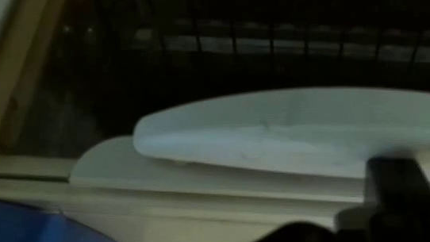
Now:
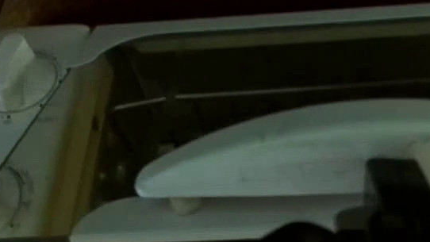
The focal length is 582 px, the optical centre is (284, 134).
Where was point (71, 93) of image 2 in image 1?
out of view
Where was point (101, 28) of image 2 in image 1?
out of view
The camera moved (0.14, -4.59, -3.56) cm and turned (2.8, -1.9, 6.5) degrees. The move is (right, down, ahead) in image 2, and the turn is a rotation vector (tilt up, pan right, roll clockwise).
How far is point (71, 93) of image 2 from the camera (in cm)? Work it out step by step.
Match in image 1: out of view, so can't triangulate
Depth by eye ≈ 30.6 cm
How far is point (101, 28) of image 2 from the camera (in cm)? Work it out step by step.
Match in image 1: out of view, so can't triangulate
Depth by eye ≈ 33.1 cm
